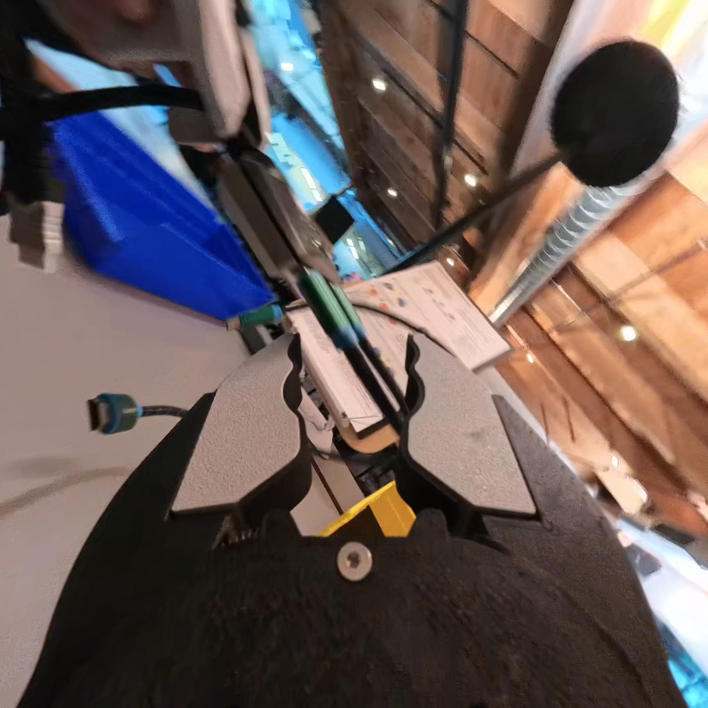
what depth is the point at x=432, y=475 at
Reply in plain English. Measured from the camera, the point at x=432, y=475 is 2.7 inches away.
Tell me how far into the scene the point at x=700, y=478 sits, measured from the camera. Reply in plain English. The scene depth at the point at x=700, y=478 is 134.5 inches.
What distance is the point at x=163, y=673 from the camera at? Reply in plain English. From the viewpoint of this photo, the point at x=163, y=673 is 1.5 inches away.
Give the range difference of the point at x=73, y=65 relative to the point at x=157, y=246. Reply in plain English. Relative to the point at x=157, y=246, the point at x=73, y=65 is further back by 9.2 inches.
